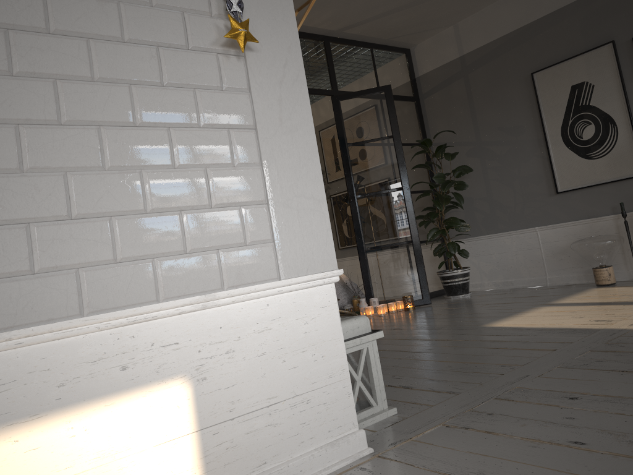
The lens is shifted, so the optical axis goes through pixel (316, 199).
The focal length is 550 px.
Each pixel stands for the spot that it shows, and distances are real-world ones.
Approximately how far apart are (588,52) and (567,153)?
936 mm

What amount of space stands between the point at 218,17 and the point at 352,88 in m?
4.41

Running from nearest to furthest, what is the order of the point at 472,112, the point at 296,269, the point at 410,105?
the point at 296,269 < the point at 472,112 < the point at 410,105

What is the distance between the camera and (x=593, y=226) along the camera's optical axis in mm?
5128

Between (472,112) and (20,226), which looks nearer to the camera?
(20,226)

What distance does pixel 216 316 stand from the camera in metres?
1.55

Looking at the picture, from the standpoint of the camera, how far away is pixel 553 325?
338 cm

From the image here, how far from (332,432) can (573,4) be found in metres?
4.90

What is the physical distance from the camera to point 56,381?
1.27 m

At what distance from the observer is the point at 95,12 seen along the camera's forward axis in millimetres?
1470

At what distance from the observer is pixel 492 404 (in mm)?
2050

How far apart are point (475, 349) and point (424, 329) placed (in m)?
1.00

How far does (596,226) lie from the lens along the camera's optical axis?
5.11 meters

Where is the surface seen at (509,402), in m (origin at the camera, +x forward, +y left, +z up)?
(2.03, -0.72, -0.75)

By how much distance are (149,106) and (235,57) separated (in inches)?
13.9

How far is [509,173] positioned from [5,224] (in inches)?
209

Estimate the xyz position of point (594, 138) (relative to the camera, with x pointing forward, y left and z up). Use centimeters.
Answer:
(505, -257, 57)

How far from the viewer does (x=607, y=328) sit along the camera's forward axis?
3024 millimetres

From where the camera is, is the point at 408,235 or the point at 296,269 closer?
the point at 296,269

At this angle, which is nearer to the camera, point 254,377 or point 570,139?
point 254,377

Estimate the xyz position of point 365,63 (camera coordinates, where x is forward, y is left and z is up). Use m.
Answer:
(6.22, -0.55, 1.55)

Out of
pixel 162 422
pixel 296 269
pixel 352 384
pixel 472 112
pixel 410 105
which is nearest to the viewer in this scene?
pixel 162 422

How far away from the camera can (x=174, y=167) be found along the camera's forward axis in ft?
5.03
